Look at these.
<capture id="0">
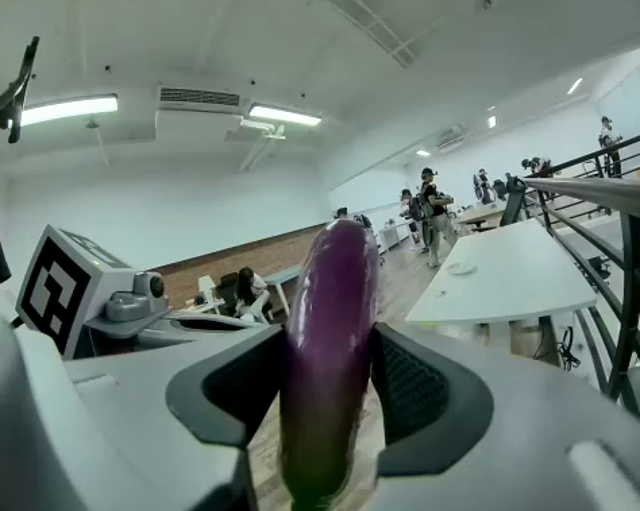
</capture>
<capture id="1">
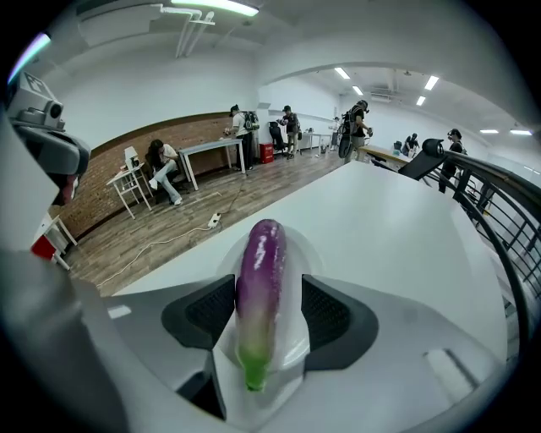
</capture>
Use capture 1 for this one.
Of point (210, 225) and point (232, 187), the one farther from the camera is point (232, 187).
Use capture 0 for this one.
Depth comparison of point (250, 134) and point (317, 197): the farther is point (317, 197).
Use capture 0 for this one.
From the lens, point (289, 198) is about 405cm away.
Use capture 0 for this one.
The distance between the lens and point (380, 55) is 212cm.
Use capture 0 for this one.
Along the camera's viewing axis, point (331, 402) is 8cm out.
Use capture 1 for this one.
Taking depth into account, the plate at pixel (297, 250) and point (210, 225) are 146cm apart.
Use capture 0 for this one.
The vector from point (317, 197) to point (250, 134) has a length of 201cm.
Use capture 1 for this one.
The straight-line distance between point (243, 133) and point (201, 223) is 206cm.
